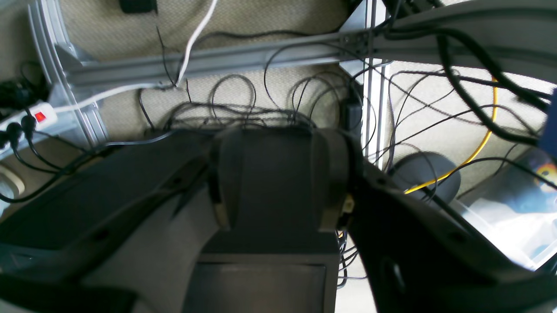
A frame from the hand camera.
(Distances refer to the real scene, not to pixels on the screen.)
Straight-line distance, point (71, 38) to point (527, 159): 53.2 in.
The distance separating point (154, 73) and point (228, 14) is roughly 9.4 in.
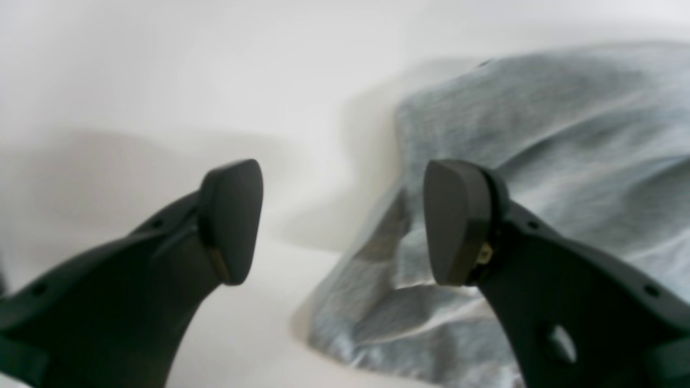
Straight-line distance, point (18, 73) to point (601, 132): 13.8 in.
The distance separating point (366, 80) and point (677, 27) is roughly 6.1 in.
